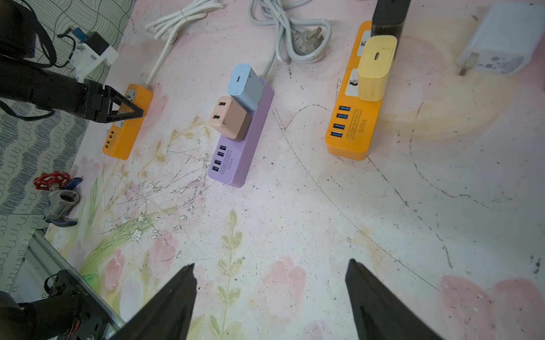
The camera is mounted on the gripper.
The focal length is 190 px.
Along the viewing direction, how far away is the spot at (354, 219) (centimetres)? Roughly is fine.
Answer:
About 23cm from the camera.
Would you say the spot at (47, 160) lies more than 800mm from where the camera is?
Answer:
Nope.
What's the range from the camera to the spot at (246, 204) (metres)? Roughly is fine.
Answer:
About 0.29m.
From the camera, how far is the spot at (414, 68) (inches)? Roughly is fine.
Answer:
About 9in from the camera.
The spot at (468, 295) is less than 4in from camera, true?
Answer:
Nope.
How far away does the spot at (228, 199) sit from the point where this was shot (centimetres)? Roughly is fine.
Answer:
Somewhere near 31cm.
